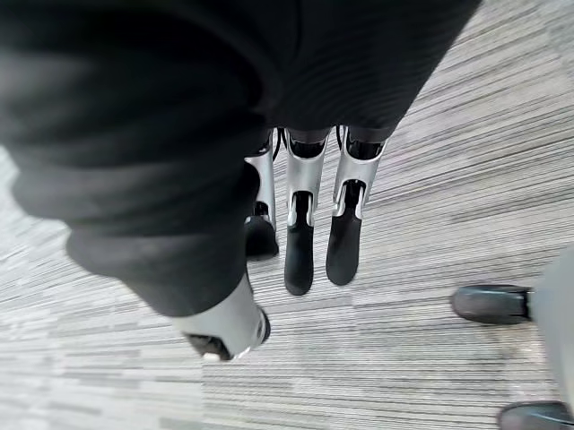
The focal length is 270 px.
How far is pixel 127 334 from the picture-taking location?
39.79 inches

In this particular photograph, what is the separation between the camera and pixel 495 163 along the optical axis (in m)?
0.50

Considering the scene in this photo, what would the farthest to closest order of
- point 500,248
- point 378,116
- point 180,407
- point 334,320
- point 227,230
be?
1. point 180,407
2. point 334,320
3. point 500,248
4. point 378,116
5. point 227,230

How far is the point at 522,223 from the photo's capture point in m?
0.47

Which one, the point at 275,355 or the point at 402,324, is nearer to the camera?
the point at 402,324

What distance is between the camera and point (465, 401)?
0.49 metres

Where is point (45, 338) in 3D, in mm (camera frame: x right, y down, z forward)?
(-1189, 570, 1354)

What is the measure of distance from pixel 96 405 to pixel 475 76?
1.57 m

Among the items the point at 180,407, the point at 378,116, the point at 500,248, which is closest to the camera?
the point at 378,116

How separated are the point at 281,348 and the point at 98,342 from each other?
0.88 meters

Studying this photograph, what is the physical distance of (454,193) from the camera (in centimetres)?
52.7

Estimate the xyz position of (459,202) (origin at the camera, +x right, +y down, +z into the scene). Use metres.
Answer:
(0.346, -0.044, 0.521)

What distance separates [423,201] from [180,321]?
578 millimetres

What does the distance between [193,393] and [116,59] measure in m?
0.95

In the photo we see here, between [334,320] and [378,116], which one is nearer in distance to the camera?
[378,116]

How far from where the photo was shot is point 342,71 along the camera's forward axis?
2.59 inches

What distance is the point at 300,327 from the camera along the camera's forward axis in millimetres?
663

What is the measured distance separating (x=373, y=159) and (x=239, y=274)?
0.261 feet

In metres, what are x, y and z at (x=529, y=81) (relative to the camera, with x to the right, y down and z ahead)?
(0.464, -0.268, 0.492)

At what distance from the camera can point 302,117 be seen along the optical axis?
3.17 inches

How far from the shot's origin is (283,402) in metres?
0.65

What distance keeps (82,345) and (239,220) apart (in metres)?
1.48
